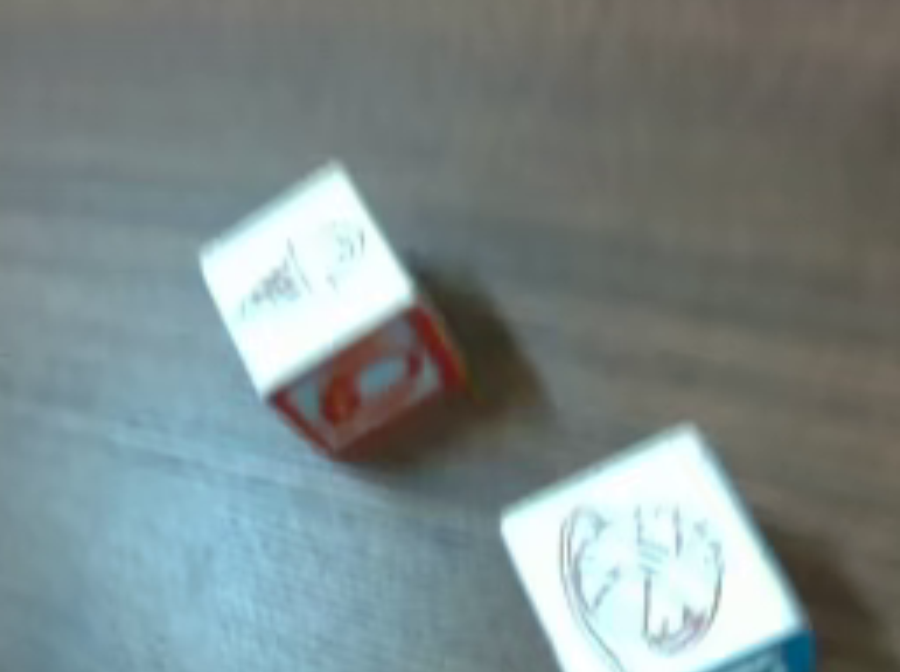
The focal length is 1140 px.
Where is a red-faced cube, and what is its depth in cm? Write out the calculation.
Pixel: (337, 330)
Edge pixels: (258, 214), (393, 423)
Apparent span = sqrt((393 - 258)^2 + (423 - 214)^2) = 249 px
Physical span: about 4.2 cm
Depth = focal length * physical span / apparent span = 1140 * 4.2 / 249 = 19.2 cm
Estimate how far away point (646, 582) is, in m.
0.144
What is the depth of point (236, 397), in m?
0.215
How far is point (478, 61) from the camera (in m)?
0.219
